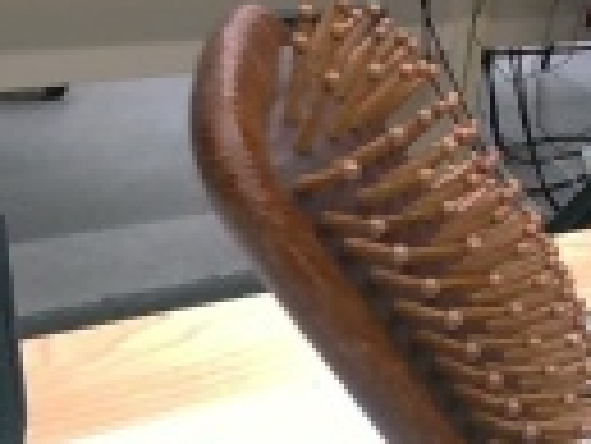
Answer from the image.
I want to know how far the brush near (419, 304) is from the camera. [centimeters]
~16.5 cm
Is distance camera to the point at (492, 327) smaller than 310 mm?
Yes
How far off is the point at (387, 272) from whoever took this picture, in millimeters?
~162 mm
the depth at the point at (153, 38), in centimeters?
~144.3 cm
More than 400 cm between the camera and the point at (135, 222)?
No
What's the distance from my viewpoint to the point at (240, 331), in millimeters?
~473 mm
